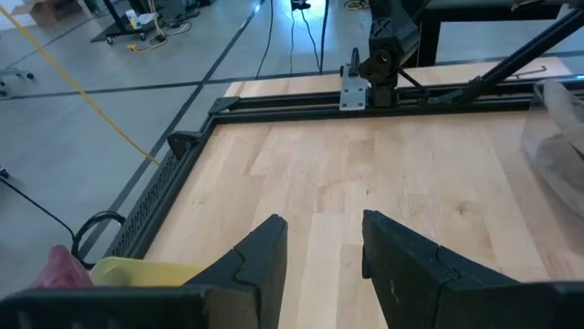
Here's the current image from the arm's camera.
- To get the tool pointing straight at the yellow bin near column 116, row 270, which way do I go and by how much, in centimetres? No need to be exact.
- left 25 cm, down 20 cm
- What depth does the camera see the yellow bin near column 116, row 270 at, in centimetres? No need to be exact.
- 39 cm
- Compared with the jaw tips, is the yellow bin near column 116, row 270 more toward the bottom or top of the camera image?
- bottom
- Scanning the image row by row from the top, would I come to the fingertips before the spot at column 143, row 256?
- yes
